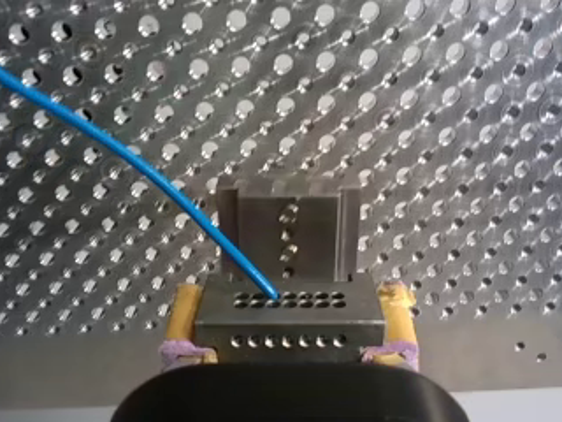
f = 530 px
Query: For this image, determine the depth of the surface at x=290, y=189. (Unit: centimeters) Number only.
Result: 16.4
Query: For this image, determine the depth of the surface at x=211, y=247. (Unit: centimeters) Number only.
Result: 29.8
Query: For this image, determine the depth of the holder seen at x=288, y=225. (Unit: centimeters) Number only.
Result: 16.3
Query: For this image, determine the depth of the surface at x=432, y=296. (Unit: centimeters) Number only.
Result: 31.6
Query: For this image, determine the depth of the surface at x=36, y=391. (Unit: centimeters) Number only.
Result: 35.1
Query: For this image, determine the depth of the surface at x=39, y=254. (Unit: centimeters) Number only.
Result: 30.2
